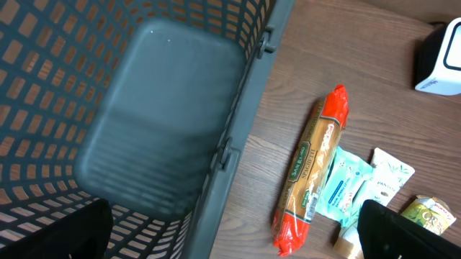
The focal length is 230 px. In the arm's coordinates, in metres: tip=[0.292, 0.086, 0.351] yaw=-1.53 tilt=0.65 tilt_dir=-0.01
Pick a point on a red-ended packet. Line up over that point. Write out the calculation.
Red-ended packet: pixel (315, 148)
Spot straight below the gripper: (225, 195)
Error right in the image: about 0.162 m
Error up in the image: about 0.062 m
Image right, in the arm's axes = (cos(yaw), sin(yaw)) = (cos(-1.53), sin(-1.53)) = (0.041, -0.999)
Image up, in the arm's axes = (-sin(yaw), cos(yaw)) = (0.999, 0.041)
Move = error right * image right + error up * image up = 0.162 * (0.041, -0.999) + 0.062 * (0.999, 0.041) = (0.069, -0.159) m
Target = tip + move = (0.292, 0.086) + (0.069, -0.159) = (0.361, -0.073) m
Length of the move = sqrt(0.069^2 + (-0.159)^2) = 0.173 m
Lined up to begin with (within 0.02 m)? 0.173 >= 0.02, so no
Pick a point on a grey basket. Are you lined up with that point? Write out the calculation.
Grey basket: pixel (133, 75)
Spot straight below the gripper: (225, 195)
Error right in the image: about -0.177 m
Error up in the image: about 0.205 m
Image right, in the arm's axes = (cos(yaw), sin(yaw)) = (cos(-1.53), sin(-1.53)) = (0.041, -0.999)
Image up, in the arm's axes = (-sin(yaw), cos(yaw)) = (0.999, 0.041)
Move = error right * image right + error up * image up = -0.177 * (0.041, -0.999) + 0.205 * (0.999, 0.041) = (0.198, 0.185) m
Target = tip + move = (0.292, 0.086) + (0.198, 0.185) = (0.490, 0.271) m
Length of the move = sqrt(0.198^2 + 0.185^2) = 0.271 m
Lined up (within 0.02 m)? 0.271 >= 0.02, so no
